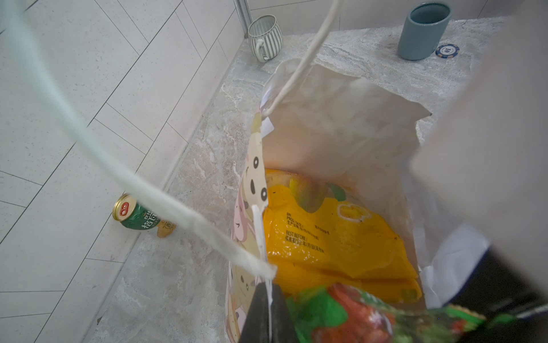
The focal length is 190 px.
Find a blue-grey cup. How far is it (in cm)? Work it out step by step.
Position in the image: (424, 29)
Edge pixels: (404, 22), (440, 39)
Span in pixels = sqrt((440 - 404)**2 + (39 - 22)**2) = 40 px
Actual span ~ 8.1 cm
Depth = focal length * actual span / span in pixels = 190 * 8.1 / 40 = 38.5 cm
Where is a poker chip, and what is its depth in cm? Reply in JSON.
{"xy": [447, 50], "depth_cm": 42.8}
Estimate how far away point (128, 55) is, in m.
0.397
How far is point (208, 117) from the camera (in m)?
0.569
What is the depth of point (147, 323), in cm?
37.4
